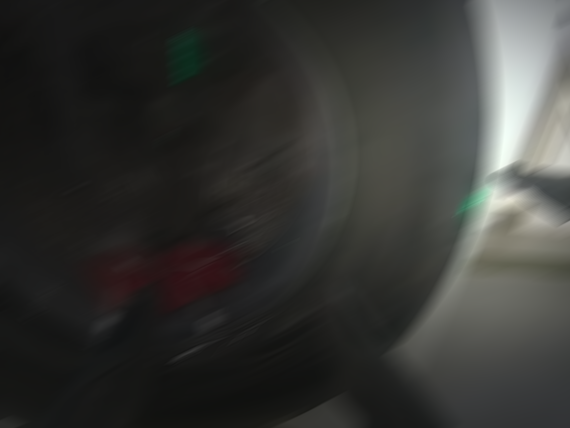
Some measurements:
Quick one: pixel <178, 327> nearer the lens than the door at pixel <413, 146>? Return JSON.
{"value": false}
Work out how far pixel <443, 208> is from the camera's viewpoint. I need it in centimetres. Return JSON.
{"value_cm": 29.9}
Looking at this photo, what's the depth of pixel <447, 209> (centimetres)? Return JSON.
{"value_cm": 29.9}
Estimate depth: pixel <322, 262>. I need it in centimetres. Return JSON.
{"value_cm": 34.4}
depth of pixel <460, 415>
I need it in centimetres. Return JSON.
{"value_cm": 73.0}
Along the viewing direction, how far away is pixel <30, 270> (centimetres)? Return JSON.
{"value_cm": 31.6}
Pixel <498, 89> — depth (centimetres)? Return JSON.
{"value_cm": 32.1}
